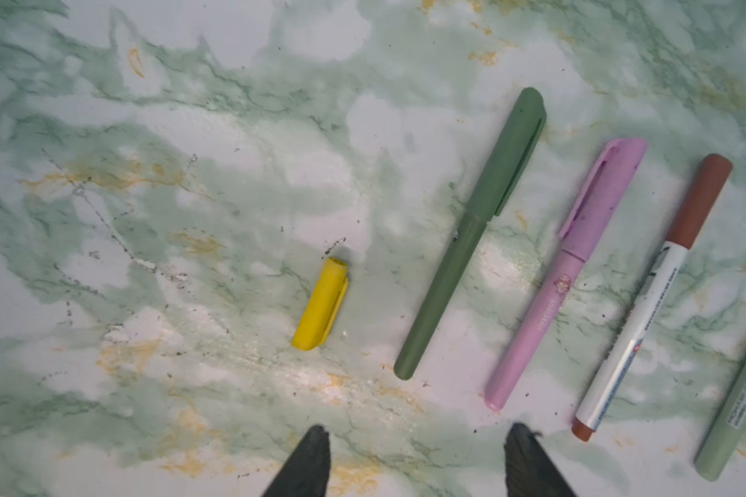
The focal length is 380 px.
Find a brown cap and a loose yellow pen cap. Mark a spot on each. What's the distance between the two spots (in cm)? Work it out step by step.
Brown cap: at (701, 199), depth: about 17.3 cm
Loose yellow pen cap: at (320, 304), depth: about 17.3 cm
Offset across the image: about 18.0 cm
Depth offset = 17.3 - 17.3 = 0.0 cm
Straight-line distance = sqrt(offset across the image^2 + depth offset^2) = sqrt(18.0^2 + 0.0^2) = 18.0 cm
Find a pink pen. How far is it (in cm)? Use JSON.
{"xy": [564, 276], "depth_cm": 17.4}
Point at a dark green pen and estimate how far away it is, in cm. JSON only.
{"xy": [470, 235], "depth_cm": 17.1}
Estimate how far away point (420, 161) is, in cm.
17.8
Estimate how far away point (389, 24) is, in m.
0.17
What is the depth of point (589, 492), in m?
0.20
